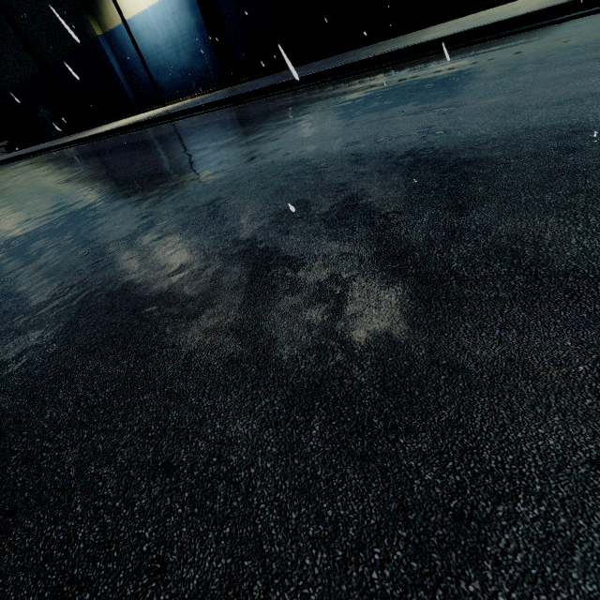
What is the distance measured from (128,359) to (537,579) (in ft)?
6.12

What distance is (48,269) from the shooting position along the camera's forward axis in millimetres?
3166

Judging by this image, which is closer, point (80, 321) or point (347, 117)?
point (80, 321)

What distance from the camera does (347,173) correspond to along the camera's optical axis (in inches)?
117

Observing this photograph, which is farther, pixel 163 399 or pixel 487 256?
pixel 487 256

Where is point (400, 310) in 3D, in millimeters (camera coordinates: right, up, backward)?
(488, -52, -1452)

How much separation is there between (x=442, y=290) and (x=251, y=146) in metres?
4.65

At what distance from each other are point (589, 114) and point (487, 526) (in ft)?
11.2

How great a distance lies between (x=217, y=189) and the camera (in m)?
3.73

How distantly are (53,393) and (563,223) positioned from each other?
9.63 ft

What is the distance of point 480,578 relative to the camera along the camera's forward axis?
73 cm

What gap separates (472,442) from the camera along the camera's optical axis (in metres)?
0.96

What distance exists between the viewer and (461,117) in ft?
11.0

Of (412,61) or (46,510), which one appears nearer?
(46,510)

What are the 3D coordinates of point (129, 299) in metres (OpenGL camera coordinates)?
(-1.26, 0.00, -2.23)

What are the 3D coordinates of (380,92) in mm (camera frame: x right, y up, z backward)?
(1523, 3945, -5699)

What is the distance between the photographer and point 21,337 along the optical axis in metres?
2.23

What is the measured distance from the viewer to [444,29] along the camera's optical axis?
898cm

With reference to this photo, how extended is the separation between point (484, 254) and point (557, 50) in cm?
546

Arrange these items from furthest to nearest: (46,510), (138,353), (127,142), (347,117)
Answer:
(127,142)
(347,117)
(138,353)
(46,510)

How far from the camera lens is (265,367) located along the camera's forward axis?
1.41 meters

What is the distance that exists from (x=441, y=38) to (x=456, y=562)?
10309mm

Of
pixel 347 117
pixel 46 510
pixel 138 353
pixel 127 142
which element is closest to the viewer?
pixel 46 510
